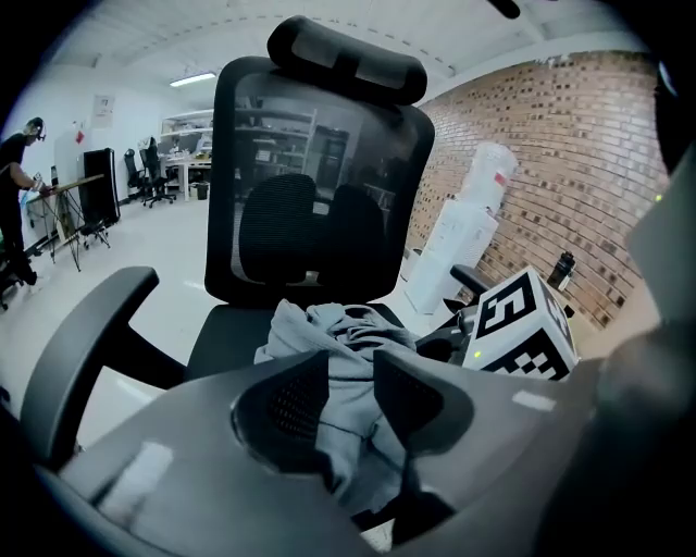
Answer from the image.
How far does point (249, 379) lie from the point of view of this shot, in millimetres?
approx. 59mm

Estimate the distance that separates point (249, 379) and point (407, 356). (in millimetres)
approx. 87mm

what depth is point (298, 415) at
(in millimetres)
approx. 76mm

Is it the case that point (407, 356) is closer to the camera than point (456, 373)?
no

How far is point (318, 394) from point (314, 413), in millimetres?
approx. 16mm

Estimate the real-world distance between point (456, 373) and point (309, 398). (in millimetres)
approx. 85mm

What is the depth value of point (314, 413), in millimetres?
approx. 92mm

